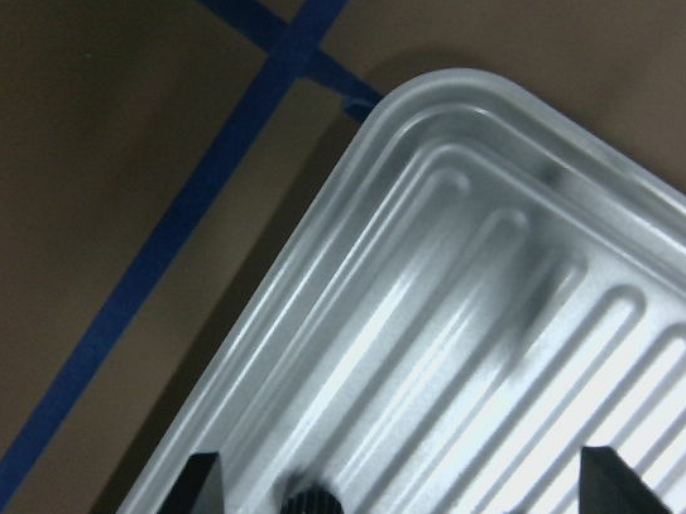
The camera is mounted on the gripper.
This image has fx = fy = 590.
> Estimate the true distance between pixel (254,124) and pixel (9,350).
4.3 inches.
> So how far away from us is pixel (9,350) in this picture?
7.5 inches.
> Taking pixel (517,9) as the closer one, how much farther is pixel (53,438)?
1.5 inches.
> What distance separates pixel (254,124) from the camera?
6.7 inches.
